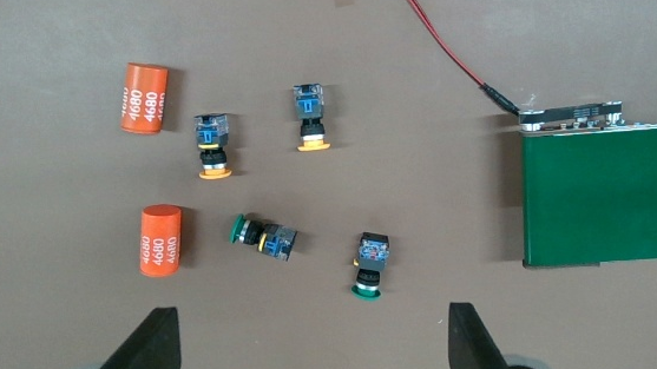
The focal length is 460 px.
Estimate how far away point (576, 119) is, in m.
0.50
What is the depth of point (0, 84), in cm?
57.9
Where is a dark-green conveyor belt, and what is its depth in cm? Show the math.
Location: (619, 192)
Edges: (617, 101), (624, 259)
Size in pixels = √((624 - 617)² + (259 - 101)²) = 158 px
Real size ≈ 17.6 cm
Distance = focal length × real size / size in pixels = 460 × 17.6 / 158 = 51.2 cm
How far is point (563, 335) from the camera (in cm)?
59.8
